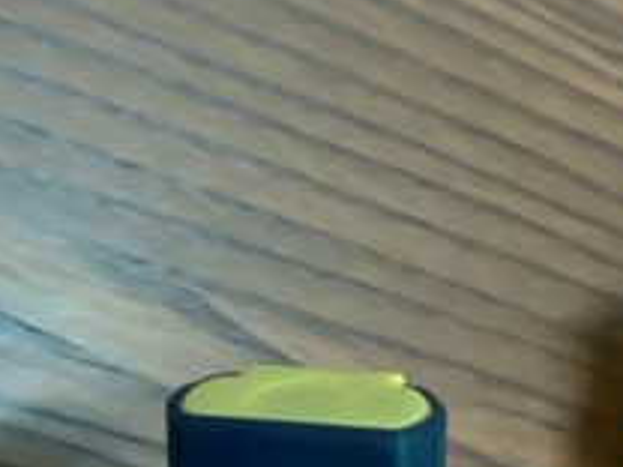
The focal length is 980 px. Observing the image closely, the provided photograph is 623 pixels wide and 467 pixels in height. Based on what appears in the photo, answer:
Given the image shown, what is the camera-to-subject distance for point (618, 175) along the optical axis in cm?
20.2

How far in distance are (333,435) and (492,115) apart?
116mm

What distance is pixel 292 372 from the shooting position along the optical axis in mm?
95

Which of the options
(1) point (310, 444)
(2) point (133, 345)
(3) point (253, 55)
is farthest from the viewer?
(3) point (253, 55)

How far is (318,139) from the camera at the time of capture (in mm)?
162

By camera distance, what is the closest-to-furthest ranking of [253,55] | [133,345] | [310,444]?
[310,444]
[133,345]
[253,55]

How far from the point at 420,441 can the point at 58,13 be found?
9.0 cm

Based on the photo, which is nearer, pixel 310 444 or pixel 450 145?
pixel 310 444

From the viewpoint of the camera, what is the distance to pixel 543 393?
0.177 metres

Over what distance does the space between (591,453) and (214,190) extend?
0.089m

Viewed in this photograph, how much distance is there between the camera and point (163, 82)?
14.9 centimetres

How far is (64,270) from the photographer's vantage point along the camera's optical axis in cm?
13.4

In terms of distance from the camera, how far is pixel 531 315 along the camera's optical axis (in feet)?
0.589

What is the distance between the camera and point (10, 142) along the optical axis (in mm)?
134

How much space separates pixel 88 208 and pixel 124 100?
18 millimetres

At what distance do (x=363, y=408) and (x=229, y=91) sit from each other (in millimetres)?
81

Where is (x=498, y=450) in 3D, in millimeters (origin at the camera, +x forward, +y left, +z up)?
(168, -33, -38)

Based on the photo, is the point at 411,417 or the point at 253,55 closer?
the point at 411,417

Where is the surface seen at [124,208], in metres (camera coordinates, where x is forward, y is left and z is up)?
(0.141, 0.027, 0.003)

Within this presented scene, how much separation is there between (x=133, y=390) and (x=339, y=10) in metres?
0.076

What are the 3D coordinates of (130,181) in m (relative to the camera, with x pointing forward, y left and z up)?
(0.142, 0.026, 0.007)

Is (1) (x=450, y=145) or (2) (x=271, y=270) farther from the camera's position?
(1) (x=450, y=145)

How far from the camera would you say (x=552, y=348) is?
181 millimetres
